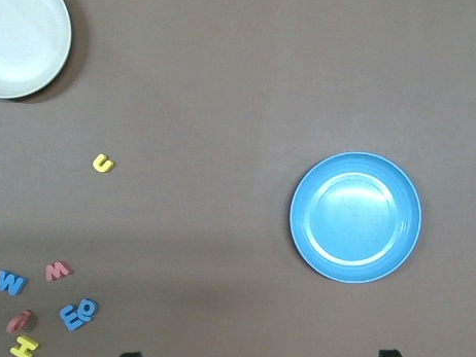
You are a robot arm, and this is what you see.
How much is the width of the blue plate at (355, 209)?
19.5 centimeters
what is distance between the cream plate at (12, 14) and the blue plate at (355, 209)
59.9 centimeters
